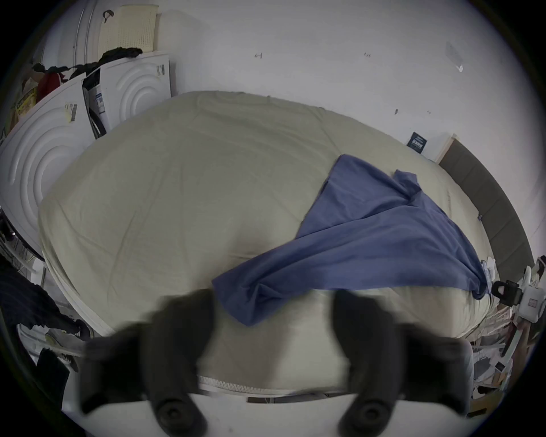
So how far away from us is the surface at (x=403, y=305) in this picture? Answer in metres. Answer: 0.166 m
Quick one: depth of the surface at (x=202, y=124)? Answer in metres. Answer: 0.392 m
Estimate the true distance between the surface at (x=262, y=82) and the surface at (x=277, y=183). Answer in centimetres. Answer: 95.9 cm
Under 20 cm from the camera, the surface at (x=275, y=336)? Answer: yes
